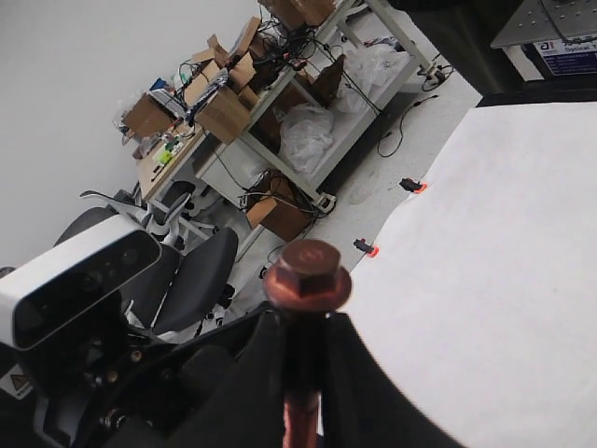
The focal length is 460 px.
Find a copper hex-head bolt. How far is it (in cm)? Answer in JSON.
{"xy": [308, 280], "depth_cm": 9.3}
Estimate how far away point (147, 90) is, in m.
3.607
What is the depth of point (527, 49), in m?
0.725
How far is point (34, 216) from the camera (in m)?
3.574
